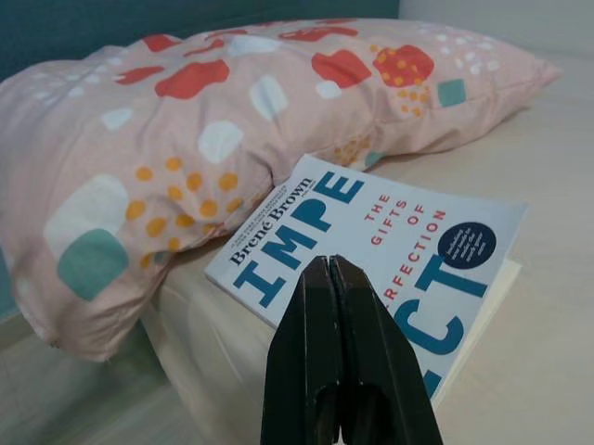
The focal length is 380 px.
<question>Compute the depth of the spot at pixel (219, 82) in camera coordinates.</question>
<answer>348 millimetres.</answer>
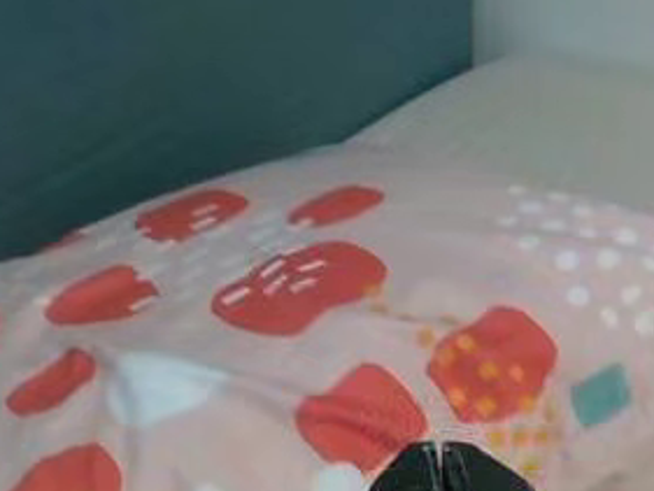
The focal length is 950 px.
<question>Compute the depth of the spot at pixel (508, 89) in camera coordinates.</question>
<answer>937 millimetres.</answer>
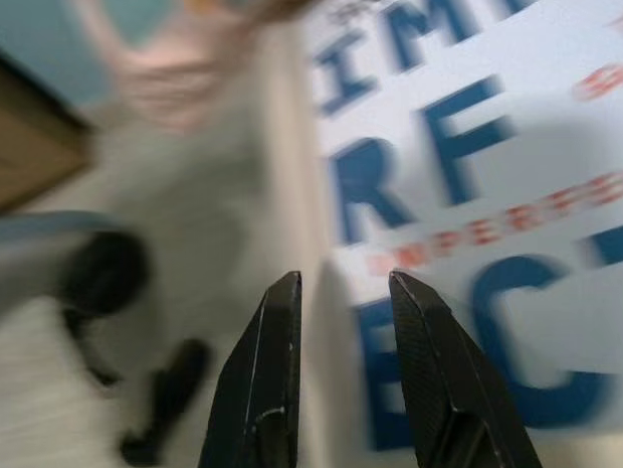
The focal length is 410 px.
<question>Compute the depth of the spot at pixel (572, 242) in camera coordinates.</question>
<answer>98 millimetres.</answer>
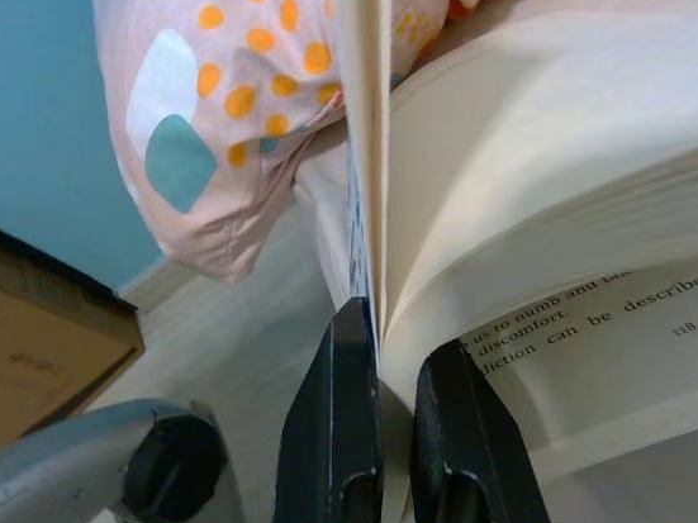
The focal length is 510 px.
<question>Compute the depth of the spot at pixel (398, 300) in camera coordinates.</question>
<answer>76 millimetres.</answer>
